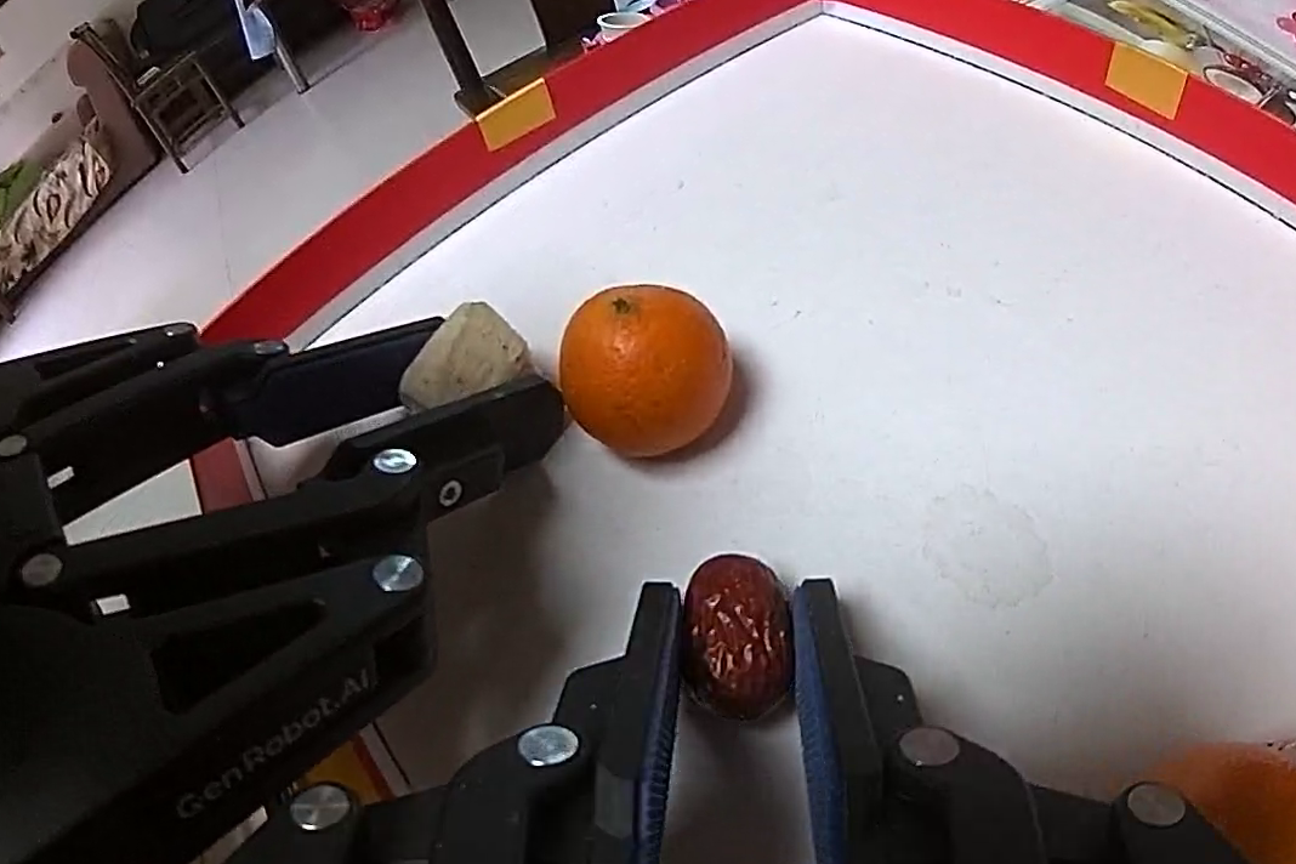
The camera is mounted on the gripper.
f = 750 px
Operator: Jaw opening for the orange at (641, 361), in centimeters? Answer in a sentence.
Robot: The orange at (641, 361) has a width of 3cm.
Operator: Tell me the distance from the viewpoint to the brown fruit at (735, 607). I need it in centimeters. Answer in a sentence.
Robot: The estimated depth of the brown fruit at (735, 607) from the camera is 11cm.
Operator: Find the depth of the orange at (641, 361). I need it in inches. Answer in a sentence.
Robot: Measured from the camera, the orange at (641, 361) is 5in away.
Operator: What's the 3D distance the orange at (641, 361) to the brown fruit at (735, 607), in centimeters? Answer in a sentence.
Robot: The actual distance between the orange at (641, 361) and the brown fruit at (735, 607) is close to 4cm.
